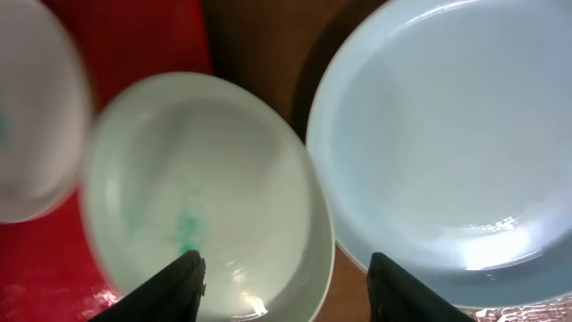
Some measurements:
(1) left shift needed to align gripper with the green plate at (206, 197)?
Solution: yes
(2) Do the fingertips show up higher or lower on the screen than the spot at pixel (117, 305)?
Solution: higher
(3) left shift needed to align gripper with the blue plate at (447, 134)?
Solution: no
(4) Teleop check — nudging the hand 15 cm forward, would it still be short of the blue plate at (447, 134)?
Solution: no
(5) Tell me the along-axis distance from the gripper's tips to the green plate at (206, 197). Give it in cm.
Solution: approximately 10.7 cm
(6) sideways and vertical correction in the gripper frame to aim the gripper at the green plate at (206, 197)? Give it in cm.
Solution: 5.6 cm to the left / 4.0 cm down
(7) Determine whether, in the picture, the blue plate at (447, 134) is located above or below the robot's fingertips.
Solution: above
